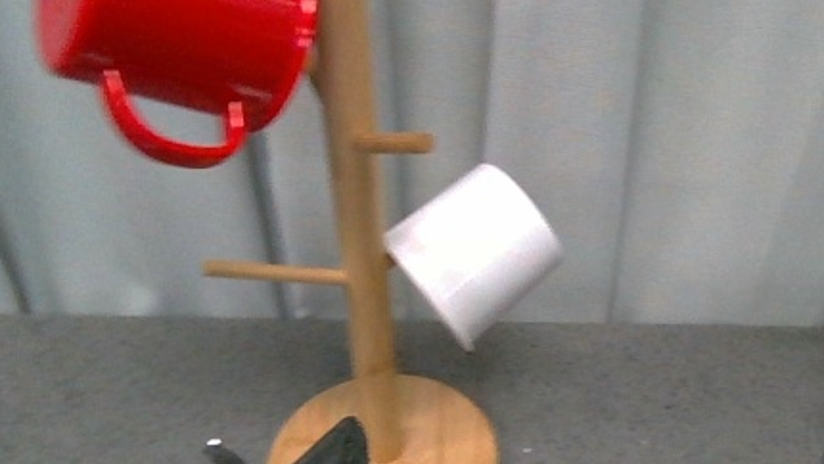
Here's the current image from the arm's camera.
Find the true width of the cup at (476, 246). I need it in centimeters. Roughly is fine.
7 centimeters.
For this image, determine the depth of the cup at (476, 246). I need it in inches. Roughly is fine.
14 inches.
